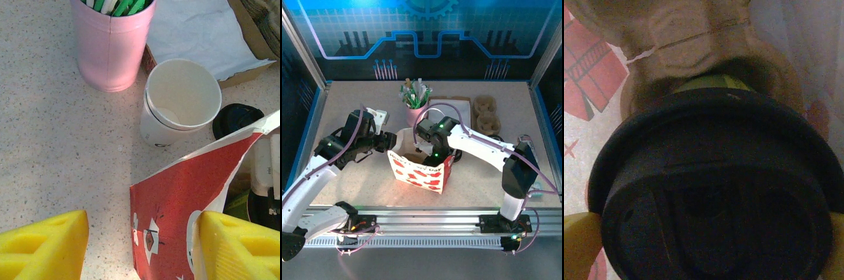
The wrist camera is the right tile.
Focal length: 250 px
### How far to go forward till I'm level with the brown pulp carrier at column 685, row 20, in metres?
0.071 m

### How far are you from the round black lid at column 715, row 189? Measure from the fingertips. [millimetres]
28 mm

